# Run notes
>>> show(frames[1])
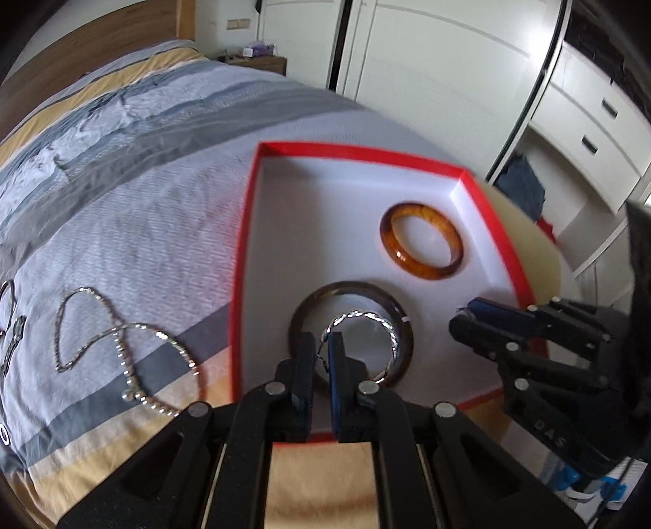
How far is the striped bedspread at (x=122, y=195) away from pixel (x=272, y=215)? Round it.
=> Around 0.16 meters.
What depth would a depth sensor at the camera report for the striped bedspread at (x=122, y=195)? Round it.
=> It's 0.18 meters away.
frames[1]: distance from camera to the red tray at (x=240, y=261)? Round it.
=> Around 0.13 meters.
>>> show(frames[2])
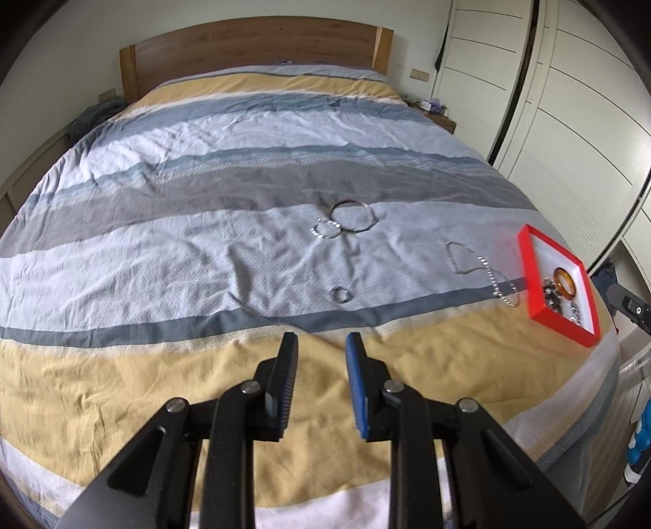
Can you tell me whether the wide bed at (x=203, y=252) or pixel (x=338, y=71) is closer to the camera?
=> the wide bed at (x=203, y=252)
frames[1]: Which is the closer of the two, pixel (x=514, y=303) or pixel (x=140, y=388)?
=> pixel (x=140, y=388)
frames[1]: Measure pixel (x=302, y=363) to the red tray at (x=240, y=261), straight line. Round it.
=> They're about 0.07 meters apart.
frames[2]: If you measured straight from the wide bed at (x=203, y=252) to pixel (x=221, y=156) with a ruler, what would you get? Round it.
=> 0.30 meters or so.
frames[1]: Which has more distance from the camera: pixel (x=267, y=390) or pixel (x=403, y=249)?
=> Pixel (x=403, y=249) is farther.
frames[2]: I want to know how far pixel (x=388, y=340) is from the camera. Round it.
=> The camera is 0.25 meters from pixel (x=388, y=340).
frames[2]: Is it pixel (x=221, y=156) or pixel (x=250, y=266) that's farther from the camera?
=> Pixel (x=221, y=156) is the farther one.
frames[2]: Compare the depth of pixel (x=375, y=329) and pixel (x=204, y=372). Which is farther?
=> Pixel (x=375, y=329) is further.
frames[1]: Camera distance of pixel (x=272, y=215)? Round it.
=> Around 0.19 meters.
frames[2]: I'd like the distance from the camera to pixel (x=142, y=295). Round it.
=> 0.24 meters, roughly.
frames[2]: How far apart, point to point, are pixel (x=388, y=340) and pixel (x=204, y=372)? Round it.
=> Roughly 0.19 meters.
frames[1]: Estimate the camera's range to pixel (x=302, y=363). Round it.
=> That's 0.09 meters.
